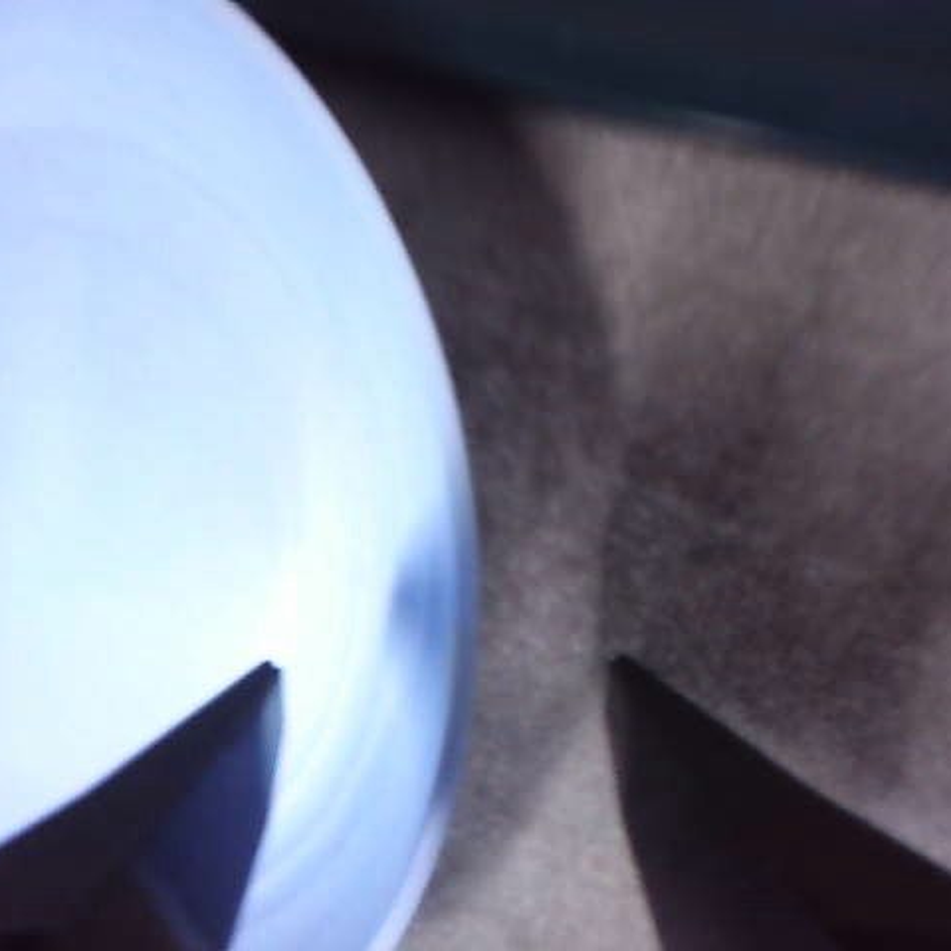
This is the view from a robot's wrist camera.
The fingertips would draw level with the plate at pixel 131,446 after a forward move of 4.0 centimeters.
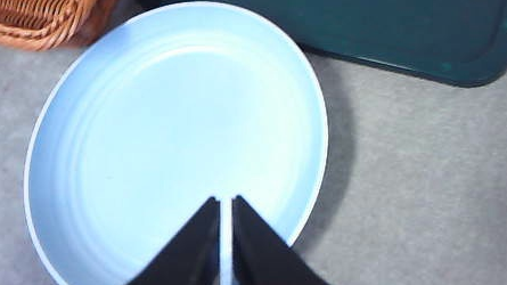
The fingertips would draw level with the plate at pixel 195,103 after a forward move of 21.3 centimeters.
